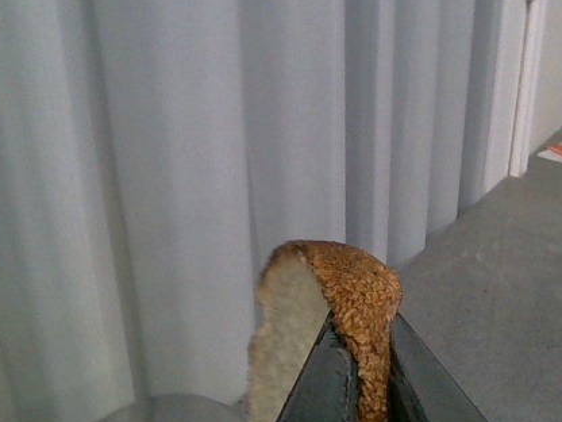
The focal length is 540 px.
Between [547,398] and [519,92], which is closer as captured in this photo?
[547,398]

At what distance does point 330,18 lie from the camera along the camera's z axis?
0.490m

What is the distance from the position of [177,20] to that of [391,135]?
34.8 centimetres

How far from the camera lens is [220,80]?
0.420 metres

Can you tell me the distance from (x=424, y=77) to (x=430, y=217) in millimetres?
221

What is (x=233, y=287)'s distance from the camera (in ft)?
1.618

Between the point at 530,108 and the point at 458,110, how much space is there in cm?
30.1

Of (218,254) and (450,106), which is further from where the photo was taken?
(450,106)

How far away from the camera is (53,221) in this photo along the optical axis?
36.3cm

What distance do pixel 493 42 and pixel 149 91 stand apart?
60.3cm

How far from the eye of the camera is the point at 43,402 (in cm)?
42.6

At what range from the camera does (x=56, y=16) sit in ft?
1.045

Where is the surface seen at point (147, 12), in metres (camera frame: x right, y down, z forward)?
(-0.098, -0.146, 0.396)

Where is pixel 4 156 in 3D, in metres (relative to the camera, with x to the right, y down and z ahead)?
(-0.179, -0.036, 0.354)

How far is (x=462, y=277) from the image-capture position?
70.3 centimetres

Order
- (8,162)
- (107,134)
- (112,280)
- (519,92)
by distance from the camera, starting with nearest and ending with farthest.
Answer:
(8,162)
(112,280)
(107,134)
(519,92)

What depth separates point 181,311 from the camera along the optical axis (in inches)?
19.31

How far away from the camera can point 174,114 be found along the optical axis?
1.396ft

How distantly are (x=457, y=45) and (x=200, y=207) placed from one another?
463 mm

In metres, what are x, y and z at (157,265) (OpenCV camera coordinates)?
(-0.107, 0.047, 0.475)

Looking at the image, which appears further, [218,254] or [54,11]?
[218,254]

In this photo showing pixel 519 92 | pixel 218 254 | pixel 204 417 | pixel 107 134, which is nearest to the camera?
pixel 204 417
